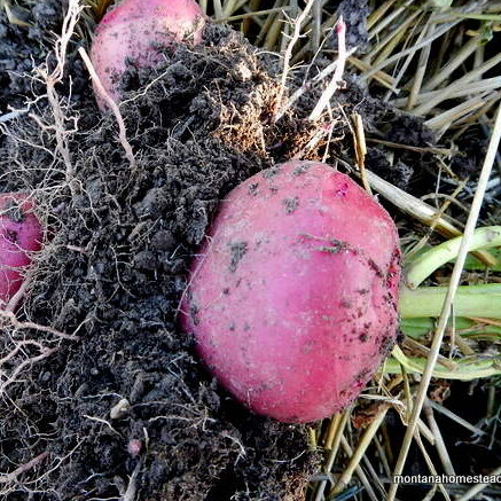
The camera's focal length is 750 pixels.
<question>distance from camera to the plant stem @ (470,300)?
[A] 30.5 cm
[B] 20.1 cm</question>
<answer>A</answer>
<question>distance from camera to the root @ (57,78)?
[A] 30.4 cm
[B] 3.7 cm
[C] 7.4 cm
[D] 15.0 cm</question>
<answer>A</answer>
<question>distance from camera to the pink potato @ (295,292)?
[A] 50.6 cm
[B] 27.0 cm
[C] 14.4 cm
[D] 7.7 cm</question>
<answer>B</answer>
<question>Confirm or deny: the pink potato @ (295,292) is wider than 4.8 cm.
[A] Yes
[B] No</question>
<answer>A</answer>
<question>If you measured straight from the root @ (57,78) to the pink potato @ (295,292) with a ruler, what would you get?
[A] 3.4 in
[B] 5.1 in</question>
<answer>B</answer>
